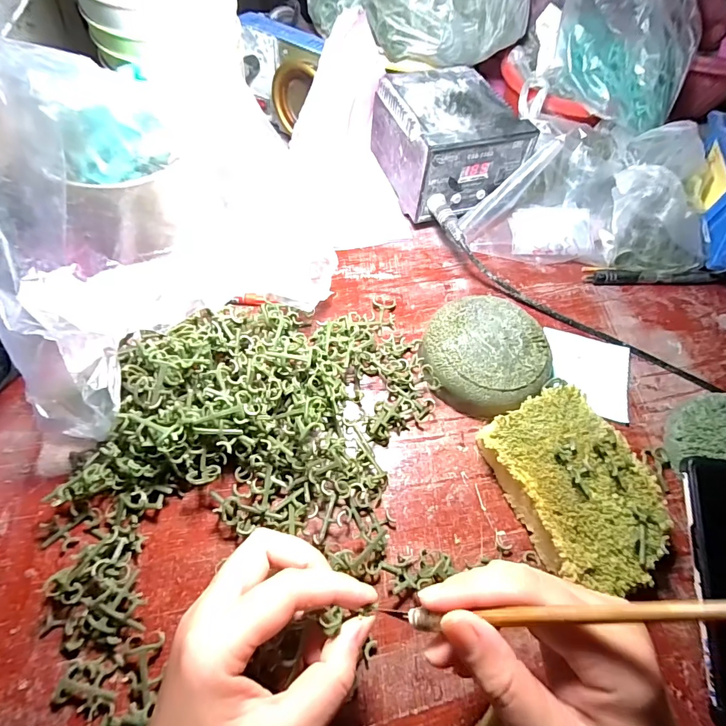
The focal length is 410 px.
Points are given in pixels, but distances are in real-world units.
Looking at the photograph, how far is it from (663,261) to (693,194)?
0.299ft

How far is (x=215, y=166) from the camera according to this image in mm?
338

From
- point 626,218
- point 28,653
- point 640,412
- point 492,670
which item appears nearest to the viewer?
point 492,670

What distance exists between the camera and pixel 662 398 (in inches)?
14.19

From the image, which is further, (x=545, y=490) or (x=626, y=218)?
(x=626, y=218)

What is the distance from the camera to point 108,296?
0.29 meters

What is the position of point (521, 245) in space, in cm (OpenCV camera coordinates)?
(16.4, -12.2, 42.0)

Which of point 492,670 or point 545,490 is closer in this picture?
point 492,670

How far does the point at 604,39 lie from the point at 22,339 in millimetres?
578

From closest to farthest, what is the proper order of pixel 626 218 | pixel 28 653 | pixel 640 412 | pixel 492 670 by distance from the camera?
pixel 492 670
pixel 28 653
pixel 640 412
pixel 626 218

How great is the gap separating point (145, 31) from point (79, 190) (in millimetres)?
130

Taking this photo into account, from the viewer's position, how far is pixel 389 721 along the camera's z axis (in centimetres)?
24.0

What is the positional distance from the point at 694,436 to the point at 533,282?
189mm

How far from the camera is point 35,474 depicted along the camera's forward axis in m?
0.29

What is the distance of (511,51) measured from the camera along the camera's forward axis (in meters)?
0.46

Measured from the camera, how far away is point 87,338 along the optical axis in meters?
0.27

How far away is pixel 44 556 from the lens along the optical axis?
0.27 meters

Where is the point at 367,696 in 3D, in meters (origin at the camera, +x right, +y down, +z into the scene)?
(0.002, 0.202, 0.246)

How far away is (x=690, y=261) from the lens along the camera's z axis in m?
0.40

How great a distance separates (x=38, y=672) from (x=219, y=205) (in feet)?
1.12

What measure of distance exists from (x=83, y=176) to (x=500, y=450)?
13.12 inches

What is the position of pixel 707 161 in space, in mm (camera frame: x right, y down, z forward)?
(375, -219, 441)

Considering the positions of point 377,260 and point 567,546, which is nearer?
point 567,546
